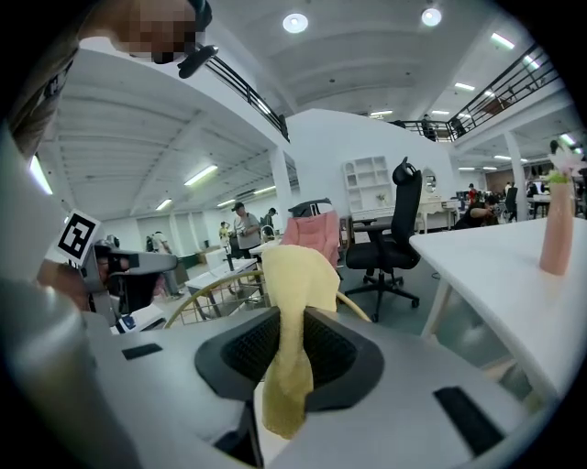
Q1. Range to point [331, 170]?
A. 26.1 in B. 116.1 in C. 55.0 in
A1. B

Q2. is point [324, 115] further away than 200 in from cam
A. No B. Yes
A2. A

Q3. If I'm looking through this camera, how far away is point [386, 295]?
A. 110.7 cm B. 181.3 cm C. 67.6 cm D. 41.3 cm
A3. A

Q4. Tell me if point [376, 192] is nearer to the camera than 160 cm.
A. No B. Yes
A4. A

